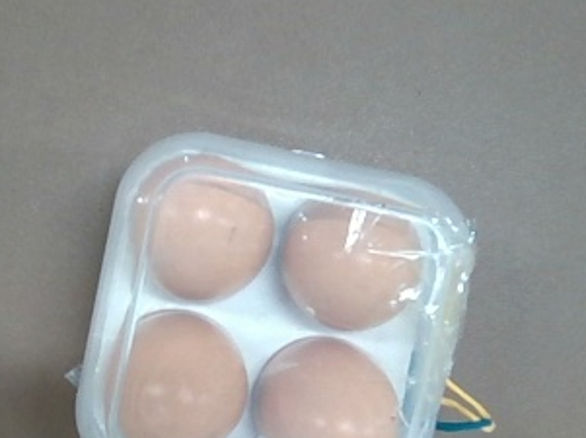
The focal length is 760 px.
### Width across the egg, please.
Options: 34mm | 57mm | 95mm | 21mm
34mm

